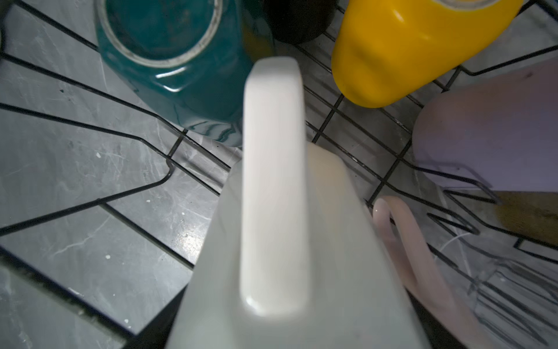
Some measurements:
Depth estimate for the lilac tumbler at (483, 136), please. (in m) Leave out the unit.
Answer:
0.123
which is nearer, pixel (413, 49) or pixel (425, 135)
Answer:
pixel (413, 49)
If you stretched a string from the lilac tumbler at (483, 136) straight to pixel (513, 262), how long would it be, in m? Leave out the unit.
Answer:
0.099
